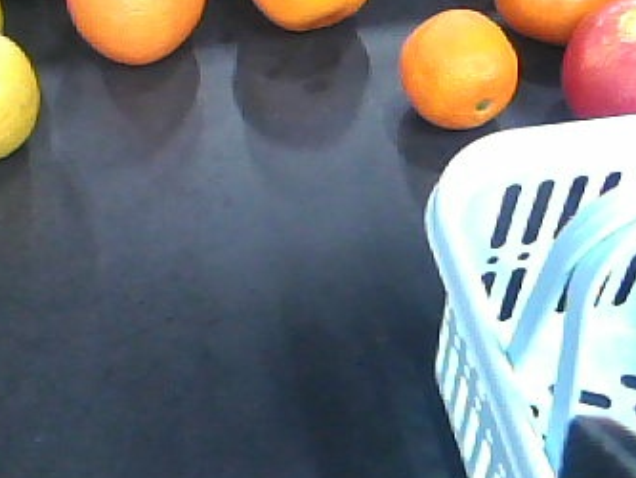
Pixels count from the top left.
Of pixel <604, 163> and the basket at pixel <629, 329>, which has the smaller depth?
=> Pixel <604, 163>
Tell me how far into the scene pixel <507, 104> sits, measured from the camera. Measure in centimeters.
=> 63.0 centimeters
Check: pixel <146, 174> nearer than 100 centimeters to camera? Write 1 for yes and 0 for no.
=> 1
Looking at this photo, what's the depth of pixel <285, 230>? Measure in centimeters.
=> 58.3 centimeters
